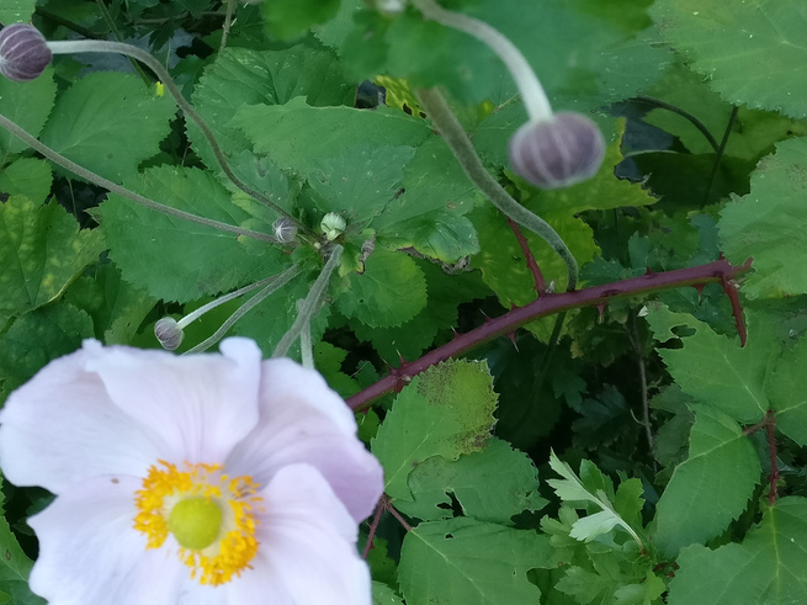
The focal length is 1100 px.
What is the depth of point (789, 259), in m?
0.199
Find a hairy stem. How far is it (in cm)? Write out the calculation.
Location: (489, 180)
Edge pixels: (419, 93), (575, 287)
Span in the image = √((575 − 419)² + (287 − 93)²) = 249 px
Physical span ≈ 3.6 cm
Distance = focal length × physical span ÷ span in the image = 1100 × 3.6 ÷ 249 = 15.9 cm
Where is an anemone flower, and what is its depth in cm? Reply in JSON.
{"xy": [201, 516], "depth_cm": 17.1}
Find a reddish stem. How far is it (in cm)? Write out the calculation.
Location: (552, 308)
Edge pixels: (348, 403), (749, 263)
Span in the image = √((749 − 348)² + (403 − 263)²) = 425 px
Physical span ≈ 8.3 cm
Distance = focal length × physical span ÷ span in the image = 1100 × 8.3 ÷ 425 = 21.5 cm
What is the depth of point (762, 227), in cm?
20.3
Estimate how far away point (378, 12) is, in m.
0.140
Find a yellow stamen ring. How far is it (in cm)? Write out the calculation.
Location: (201, 518)
Edge pixels: (147, 476), (253, 557)
Span in the image = √((253 − 147)² + (557 − 476)²) = 133 px
Physical span ≈ 2.1 cm
Distance = focal length × physical span ÷ span in the image = 1100 × 2.1 ÷ 133 = 17.4 cm
